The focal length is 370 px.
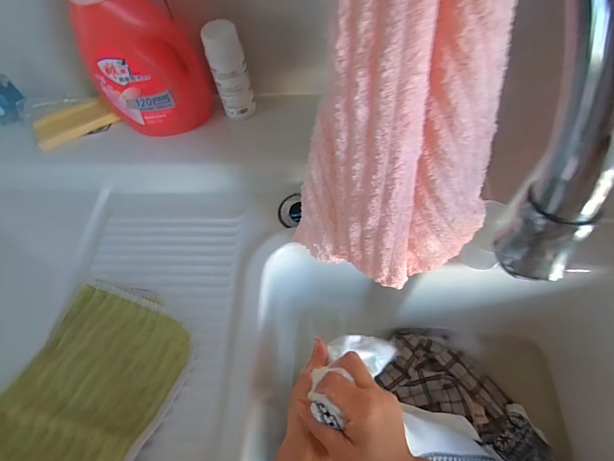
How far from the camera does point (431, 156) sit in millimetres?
278

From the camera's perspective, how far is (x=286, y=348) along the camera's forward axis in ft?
1.971

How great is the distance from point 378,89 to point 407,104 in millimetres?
20

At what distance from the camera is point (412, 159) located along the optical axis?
26.4 cm

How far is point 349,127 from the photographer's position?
0.262 metres

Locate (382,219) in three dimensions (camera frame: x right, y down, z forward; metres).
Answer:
(0.065, -0.009, 0.316)

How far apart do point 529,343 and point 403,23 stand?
21.32 inches

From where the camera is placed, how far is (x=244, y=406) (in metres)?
0.397

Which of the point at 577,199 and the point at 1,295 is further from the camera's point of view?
the point at 1,295

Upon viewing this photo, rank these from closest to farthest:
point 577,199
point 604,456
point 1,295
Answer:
point 577,199, point 604,456, point 1,295

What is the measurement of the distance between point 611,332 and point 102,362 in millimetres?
604

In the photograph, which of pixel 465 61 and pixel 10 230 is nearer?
pixel 465 61

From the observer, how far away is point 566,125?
12.1cm

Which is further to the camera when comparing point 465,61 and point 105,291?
point 105,291

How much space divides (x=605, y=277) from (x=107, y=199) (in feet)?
2.222

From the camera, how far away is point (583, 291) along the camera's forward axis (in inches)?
18.96

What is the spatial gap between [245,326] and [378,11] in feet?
1.157

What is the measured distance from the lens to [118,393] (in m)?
0.406

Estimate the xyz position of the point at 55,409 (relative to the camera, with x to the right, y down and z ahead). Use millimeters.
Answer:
(-269, 191, 396)

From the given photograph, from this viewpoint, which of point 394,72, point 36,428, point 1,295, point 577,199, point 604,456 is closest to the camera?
point 577,199

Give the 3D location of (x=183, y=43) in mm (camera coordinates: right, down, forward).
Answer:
(-162, -245, 486)

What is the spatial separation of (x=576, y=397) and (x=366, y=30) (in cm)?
55.2

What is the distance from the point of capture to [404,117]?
9.21 inches
